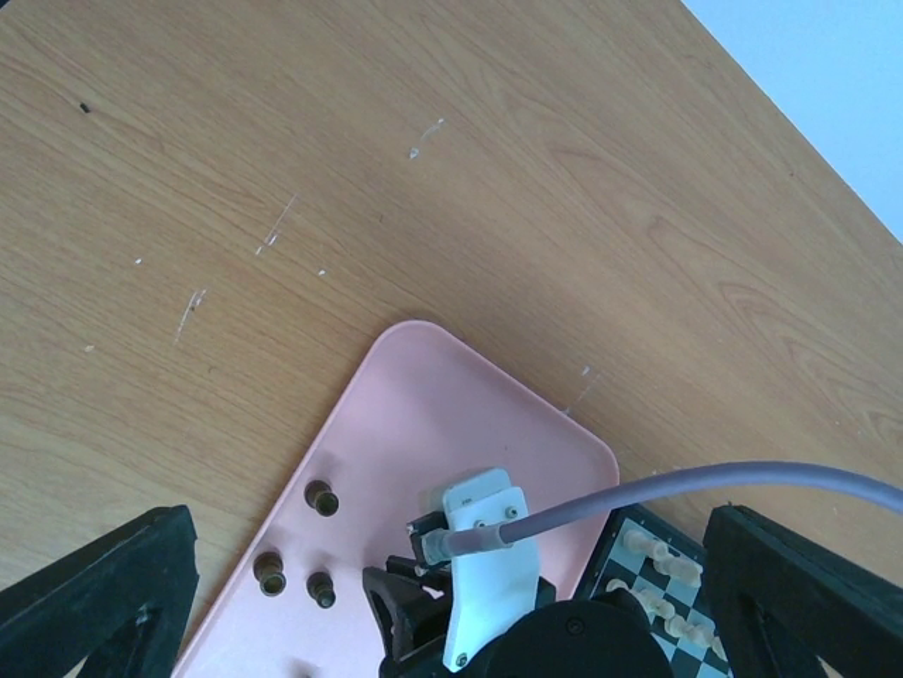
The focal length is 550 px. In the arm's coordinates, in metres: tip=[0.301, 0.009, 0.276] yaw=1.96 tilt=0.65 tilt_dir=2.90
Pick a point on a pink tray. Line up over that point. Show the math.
Pink tray: at (428, 413)
Where the gripper would land: (274, 431)
Offset right in the picture: about 0.099 m
Offset up in the picture: about 0.009 m
Picture right, in the arm's axes = (cos(yaw), sin(yaw)) = (cos(1.96), sin(1.96)) = (-0.379, 0.925)
Picture up, in the arm's axes = (-sin(yaw), cos(yaw)) = (-0.925, -0.379)
Move = offset right * picture right + offset up * picture up = 0.099 * (-0.379, 0.925) + 0.009 * (-0.925, -0.379) = (-0.046, 0.088) m
Goal = tip + move = (0.301, 0.009) + (-0.046, 0.088) = (0.255, 0.097) m
Distance to move = sqrt((-0.046)^2 + 0.088^2) = 0.099 m
Lined up before the move (within 0.02 m)? 0.099 >= 0.02, so no
